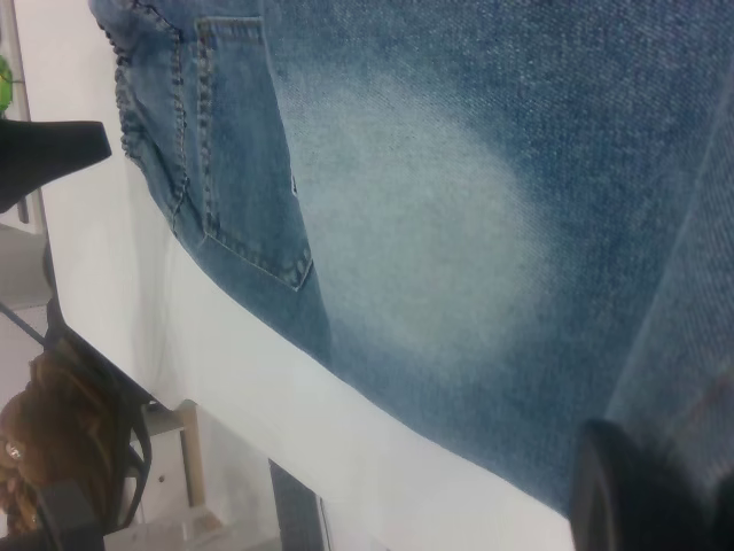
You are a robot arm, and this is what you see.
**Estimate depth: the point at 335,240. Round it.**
about 26cm

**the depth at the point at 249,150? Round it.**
about 33cm

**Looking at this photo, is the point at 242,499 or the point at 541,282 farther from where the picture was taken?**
the point at 242,499

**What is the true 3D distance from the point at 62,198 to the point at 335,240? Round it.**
about 58cm

